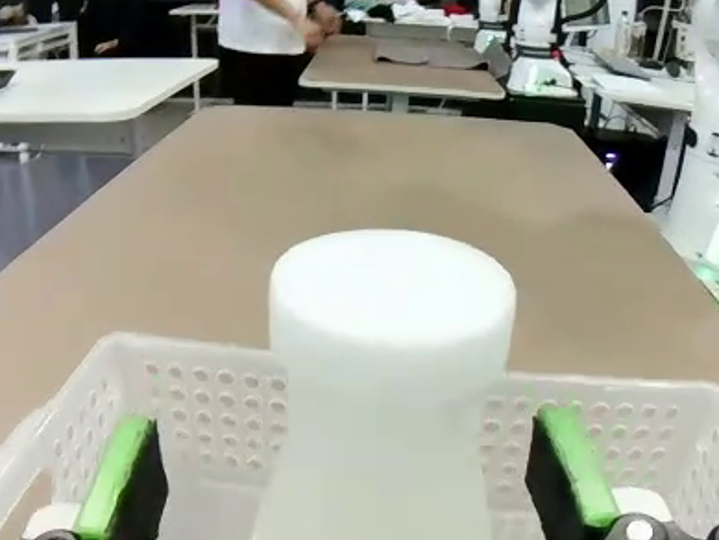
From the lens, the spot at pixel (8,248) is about eight feet away.
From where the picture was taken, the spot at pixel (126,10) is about thirteen feet away.
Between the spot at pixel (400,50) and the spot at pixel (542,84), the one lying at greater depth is the spot at pixel (400,50).
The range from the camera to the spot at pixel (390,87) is six feet.
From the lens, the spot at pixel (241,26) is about seven feet away.
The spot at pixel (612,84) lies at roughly seven feet from the camera.
